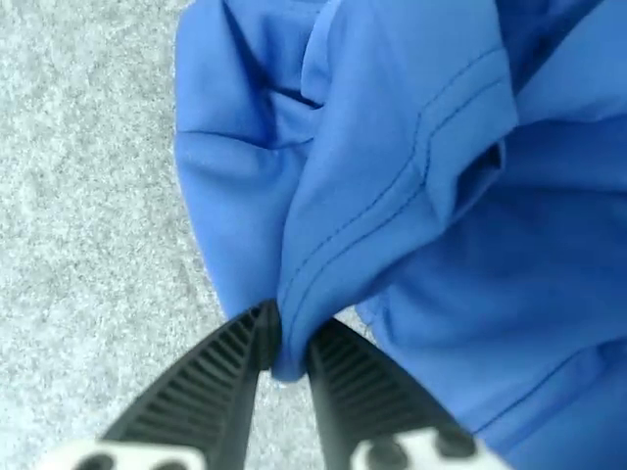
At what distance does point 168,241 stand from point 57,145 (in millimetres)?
70

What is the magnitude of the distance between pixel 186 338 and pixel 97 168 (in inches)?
3.37

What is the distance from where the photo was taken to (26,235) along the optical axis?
0.21 m

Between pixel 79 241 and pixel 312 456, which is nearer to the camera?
pixel 312 456

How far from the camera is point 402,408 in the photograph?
0.286 feet

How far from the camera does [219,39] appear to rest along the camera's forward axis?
15.7 centimetres

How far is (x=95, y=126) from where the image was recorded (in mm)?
198

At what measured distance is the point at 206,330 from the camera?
0.626ft

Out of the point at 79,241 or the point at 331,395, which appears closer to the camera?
the point at 331,395

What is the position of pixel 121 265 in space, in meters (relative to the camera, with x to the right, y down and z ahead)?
(-0.085, 0.013, 0.199)

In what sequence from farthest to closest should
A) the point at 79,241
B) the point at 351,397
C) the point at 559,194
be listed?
the point at 79,241 → the point at 559,194 → the point at 351,397

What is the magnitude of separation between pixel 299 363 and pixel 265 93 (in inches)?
3.87

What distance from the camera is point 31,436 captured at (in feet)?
0.72

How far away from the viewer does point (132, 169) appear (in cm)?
19.4

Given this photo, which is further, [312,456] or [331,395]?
[312,456]

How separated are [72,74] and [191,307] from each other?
0.385 feet

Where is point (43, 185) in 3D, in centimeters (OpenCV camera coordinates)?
(-12.4, -2.4, 20.6)

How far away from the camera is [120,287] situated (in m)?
0.20

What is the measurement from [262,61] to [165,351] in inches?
5.07

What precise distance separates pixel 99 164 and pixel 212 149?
0.07 metres

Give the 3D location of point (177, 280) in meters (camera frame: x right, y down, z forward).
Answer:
(-0.058, 0.019, 0.193)

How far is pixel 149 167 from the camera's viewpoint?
0.19 meters

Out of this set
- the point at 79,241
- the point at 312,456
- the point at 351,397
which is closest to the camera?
the point at 351,397
